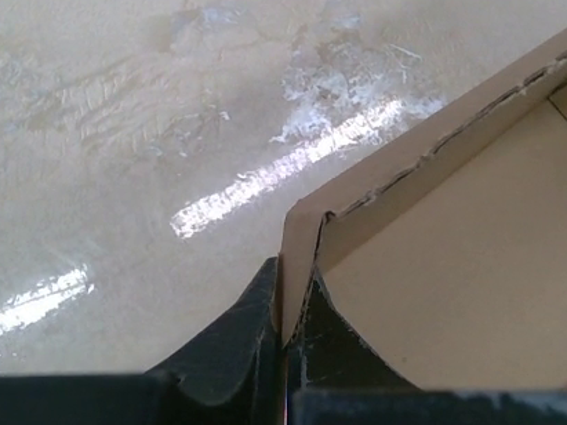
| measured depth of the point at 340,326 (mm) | 97 |
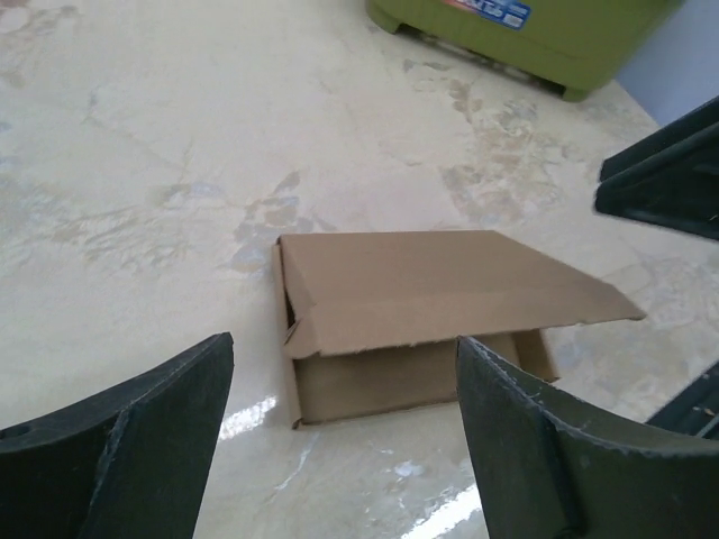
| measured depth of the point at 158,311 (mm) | 311 |
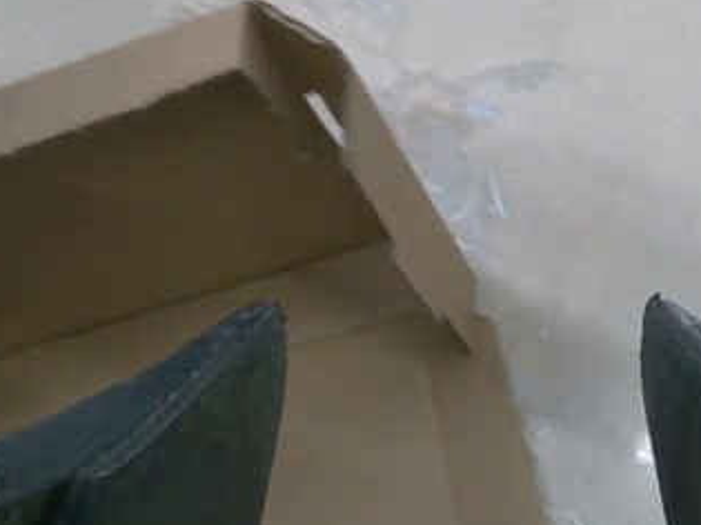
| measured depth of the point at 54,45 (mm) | 429 |
